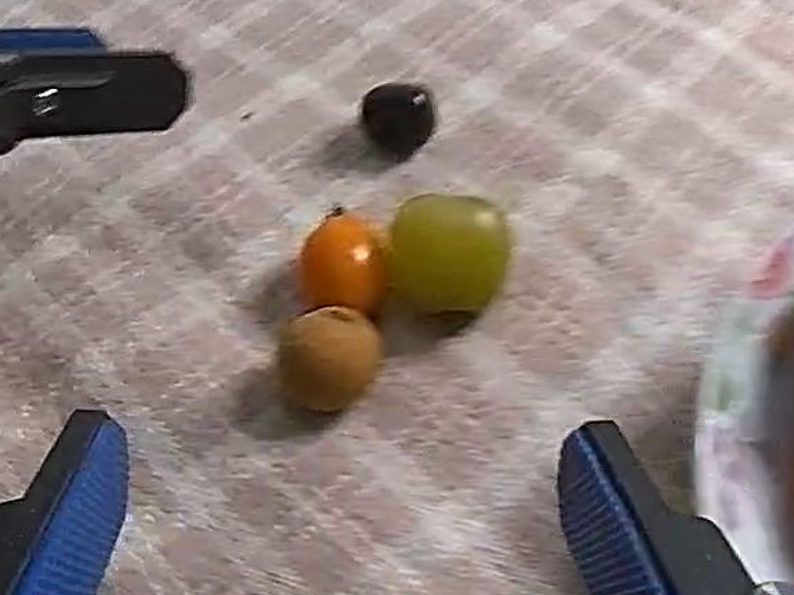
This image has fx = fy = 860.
Prompt: Reading the picture as a north-up map, is the brownish fruit seen at (333, 348) further north than the dark round fruit seen at (395, 110)?
Response: no

Prompt: Suppose the flowered plate seen at (758, 392) gets flicked horizontally so it leaves the picture as soon as possible. Does it go right or left?
Response: right

Prompt: To move the flowered plate seen at (758, 392) toward the frame edge it is already nearest, should the wrist yaw left or right?
Response: left

